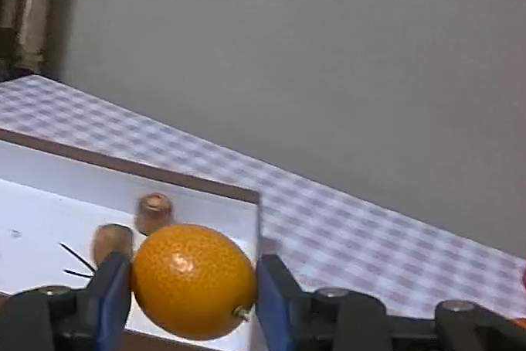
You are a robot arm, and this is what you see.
Suppose a robot must pull the small brown barrel-shaped fruit at (154, 204), not push it, so it lines up with the image centre. Which side of the small brown barrel-shaped fruit at (154, 204) should the gripper hold, left or right?
=> right
Suppose a robot must pull the small brown barrel-shaped fruit at (154, 204), not push it, so it lines up with the image centre. Which side of the small brown barrel-shaped fruit at (154, 204) should the gripper hold, right or left?
=> right
